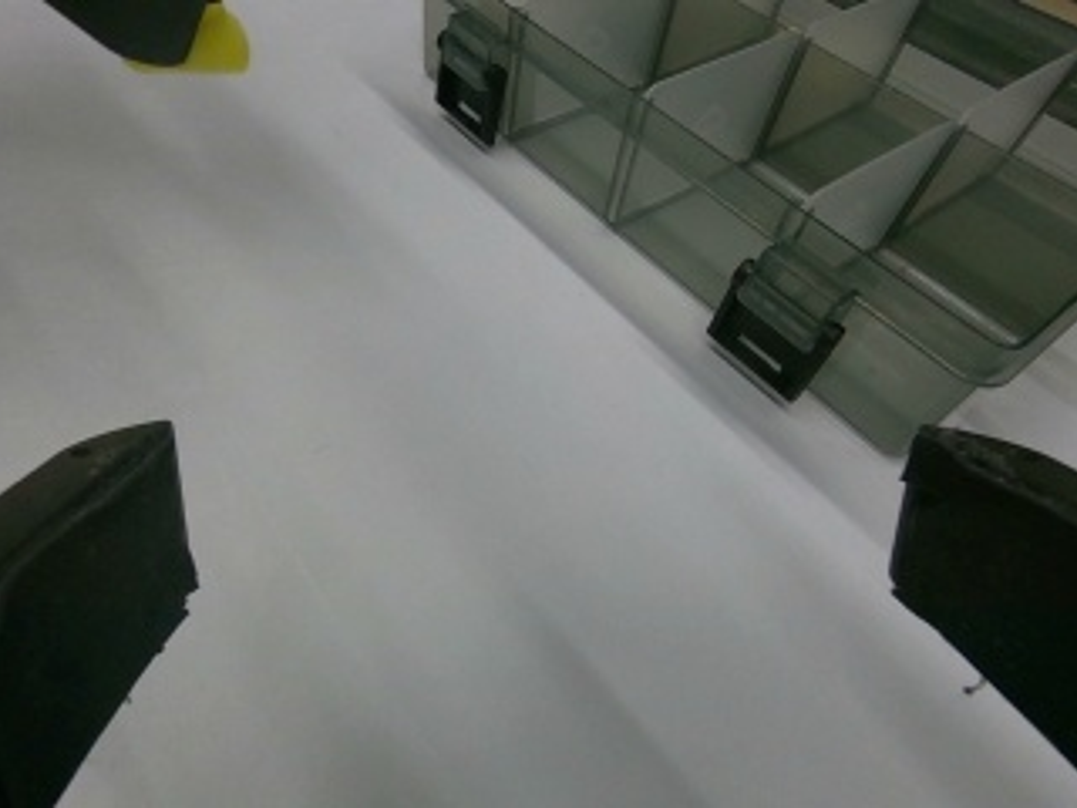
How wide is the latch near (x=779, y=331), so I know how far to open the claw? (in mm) 27 millimetres
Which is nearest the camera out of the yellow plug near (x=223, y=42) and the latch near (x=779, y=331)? the yellow plug
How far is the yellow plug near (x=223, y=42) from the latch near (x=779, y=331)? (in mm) 129 millimetres
